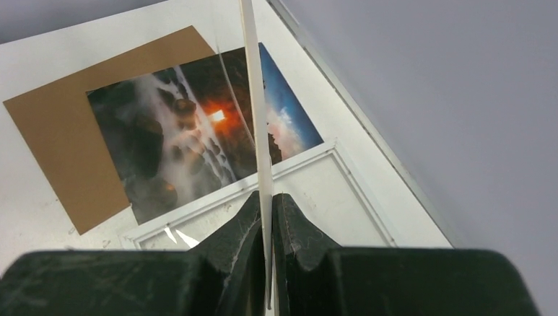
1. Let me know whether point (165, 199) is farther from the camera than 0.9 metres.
No
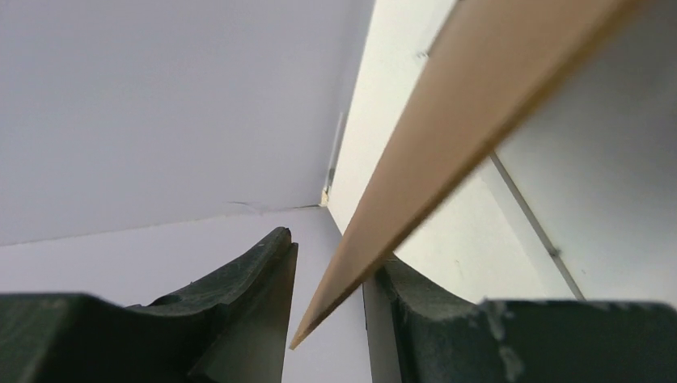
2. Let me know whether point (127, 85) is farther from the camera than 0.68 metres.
No
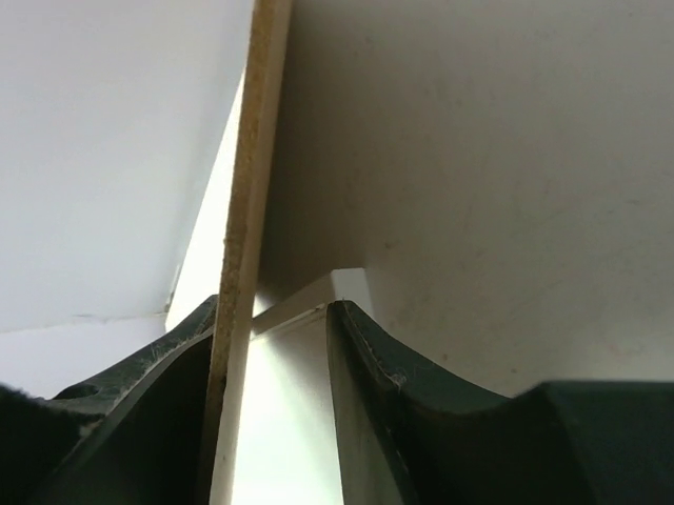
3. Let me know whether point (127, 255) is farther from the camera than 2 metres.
No
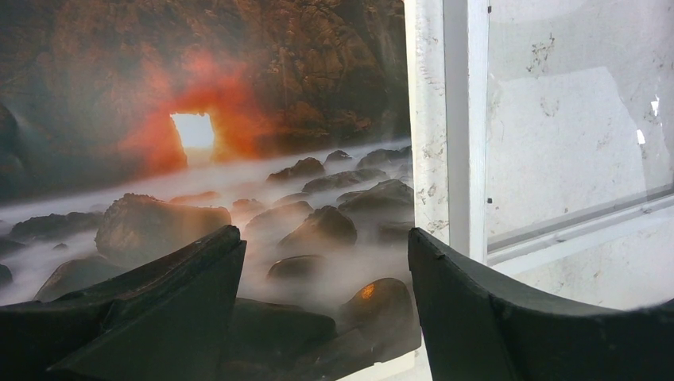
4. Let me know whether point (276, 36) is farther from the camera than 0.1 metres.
Yes
